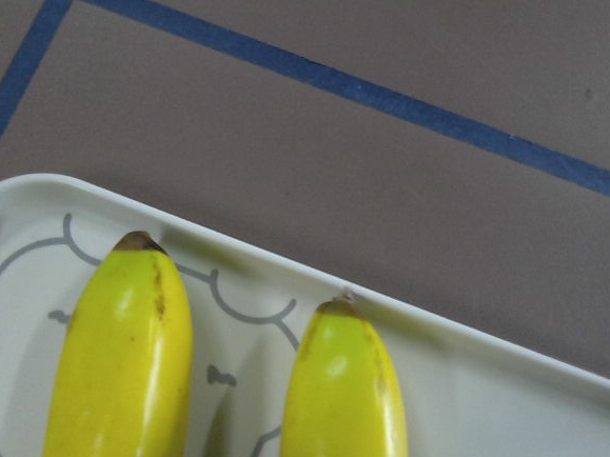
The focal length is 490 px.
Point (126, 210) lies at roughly 16.8 cm from the camera.
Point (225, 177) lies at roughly 17.9 cm from the camera.
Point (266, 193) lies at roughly 17.9 cm from the camera.
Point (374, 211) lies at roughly 17.9 cm from the camera.
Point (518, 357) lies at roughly 16.4 cm from the camera.
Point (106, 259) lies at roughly 15.0 cm from the camera.
